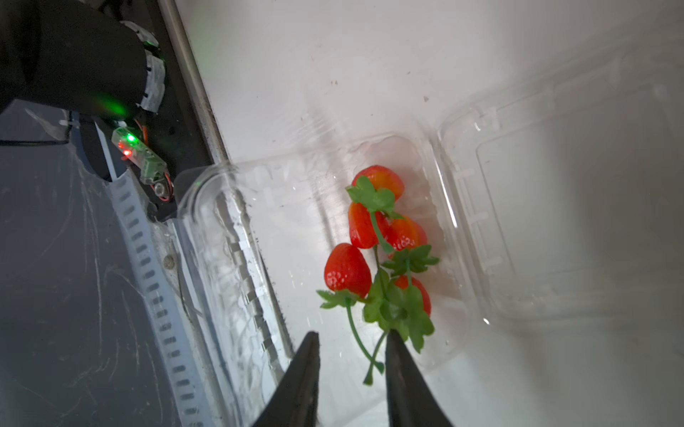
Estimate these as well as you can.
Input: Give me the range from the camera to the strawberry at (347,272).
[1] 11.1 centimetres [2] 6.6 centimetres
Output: 1
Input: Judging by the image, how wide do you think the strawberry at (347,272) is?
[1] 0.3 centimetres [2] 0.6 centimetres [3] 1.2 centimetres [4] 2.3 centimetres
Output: 4
